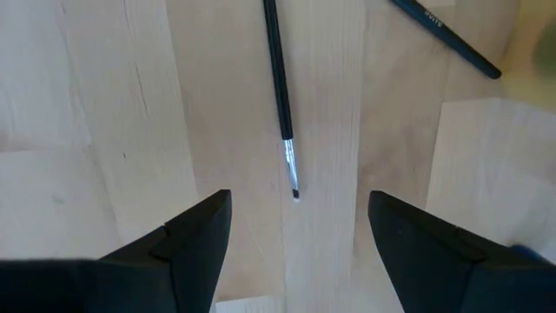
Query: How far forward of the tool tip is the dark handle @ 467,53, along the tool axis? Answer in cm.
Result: approximately 5.8 centimetres
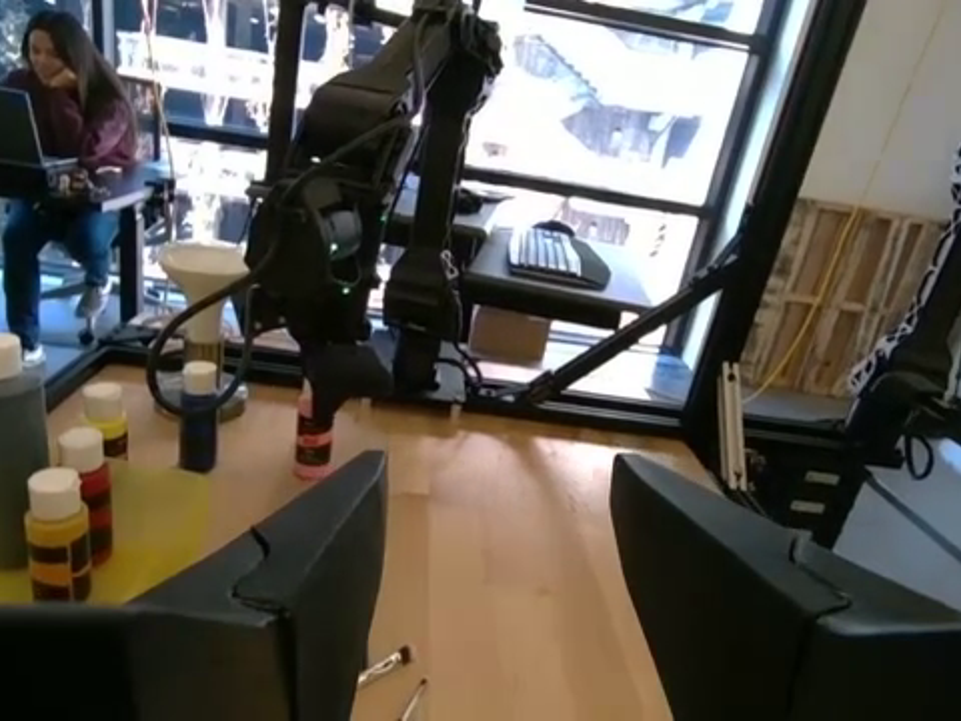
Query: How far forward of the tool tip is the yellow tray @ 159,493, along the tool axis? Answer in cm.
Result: approximately 31.8 centimetres
